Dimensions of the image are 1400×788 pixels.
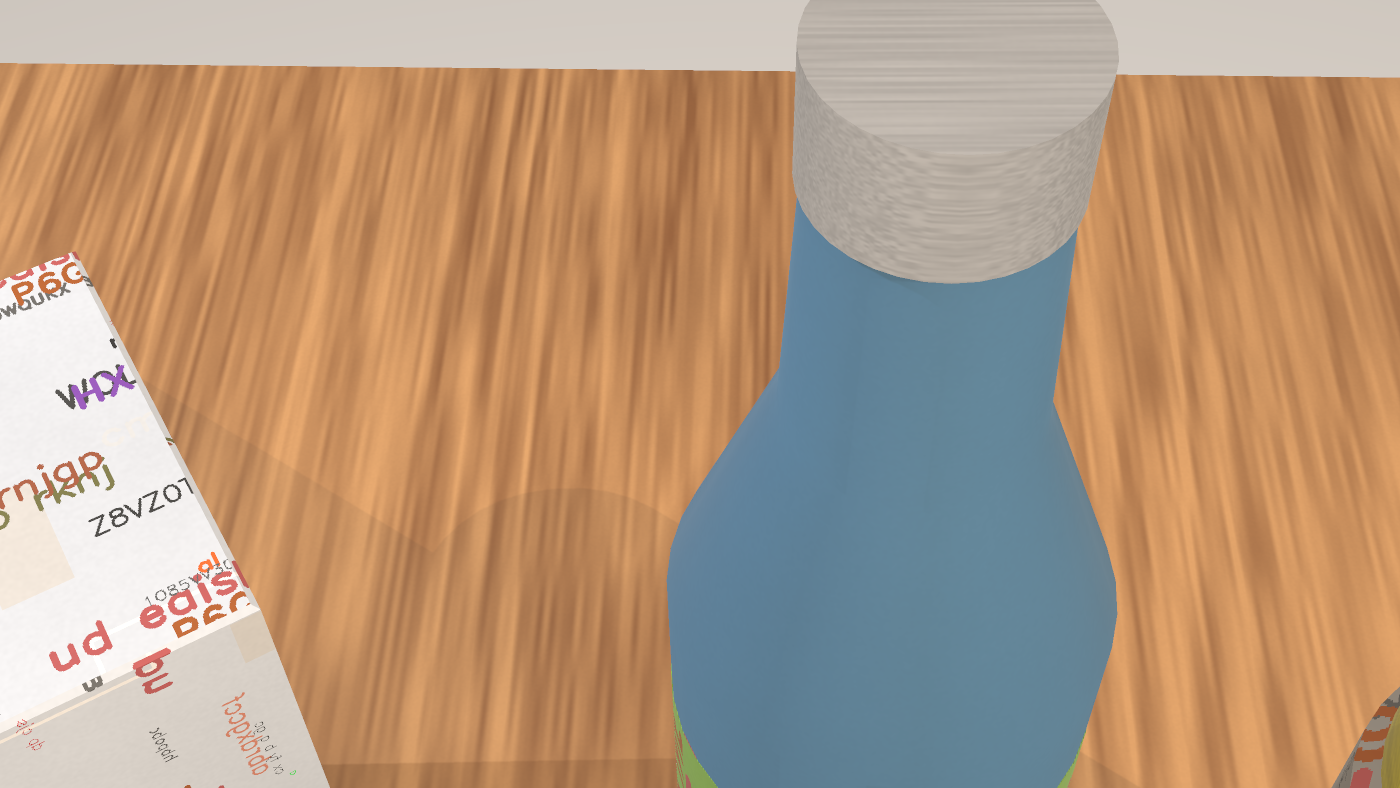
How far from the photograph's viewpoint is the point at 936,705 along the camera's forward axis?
0.22 m

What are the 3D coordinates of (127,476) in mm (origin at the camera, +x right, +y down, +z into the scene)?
(-73, 10, 230)

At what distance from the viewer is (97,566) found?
0.22 m

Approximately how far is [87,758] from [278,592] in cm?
18.6

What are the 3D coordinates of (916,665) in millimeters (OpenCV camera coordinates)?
(26, 32, 213)

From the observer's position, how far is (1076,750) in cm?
24.7

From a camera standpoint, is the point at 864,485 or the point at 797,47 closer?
the point at 797,47

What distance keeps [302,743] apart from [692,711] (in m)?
0.05

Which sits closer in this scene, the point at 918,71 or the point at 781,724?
the point at 918,71

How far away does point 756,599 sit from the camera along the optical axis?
8.62 inches

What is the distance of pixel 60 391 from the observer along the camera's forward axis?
0.24 m

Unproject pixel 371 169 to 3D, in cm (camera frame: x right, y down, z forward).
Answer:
(-8.9, -6.1, 48.9)

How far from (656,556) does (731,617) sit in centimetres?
18.7

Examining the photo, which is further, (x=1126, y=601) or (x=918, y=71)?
(x=1126, y=601)

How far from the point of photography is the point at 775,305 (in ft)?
1.50

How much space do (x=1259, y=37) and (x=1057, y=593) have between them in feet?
5.64

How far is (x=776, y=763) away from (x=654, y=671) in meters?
0.16

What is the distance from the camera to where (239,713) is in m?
0.23

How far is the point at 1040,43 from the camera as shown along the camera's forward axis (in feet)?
0.56

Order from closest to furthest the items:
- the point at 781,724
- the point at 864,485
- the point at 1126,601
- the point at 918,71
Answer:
1. the point at 918,71
2. the point at 864,485
3. the point at 781,724
4. the point at 1126,601

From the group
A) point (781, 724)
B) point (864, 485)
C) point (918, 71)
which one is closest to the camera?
point (918, 71)

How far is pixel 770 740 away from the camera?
226 mm

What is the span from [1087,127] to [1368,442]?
292 millimetres
